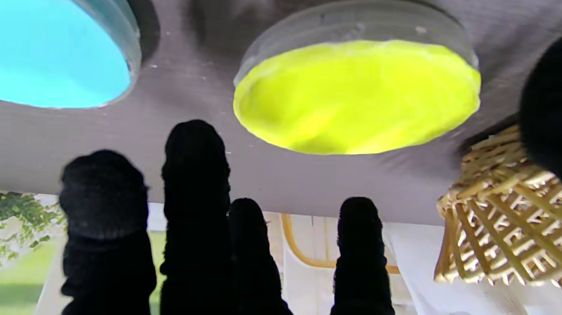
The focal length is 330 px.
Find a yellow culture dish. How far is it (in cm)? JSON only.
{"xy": [358, 96], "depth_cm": 11.2}
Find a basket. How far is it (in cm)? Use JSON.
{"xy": [520, 231], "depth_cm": 13.8}
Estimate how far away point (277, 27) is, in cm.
10.6
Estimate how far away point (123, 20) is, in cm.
9.4
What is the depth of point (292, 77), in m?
0.103
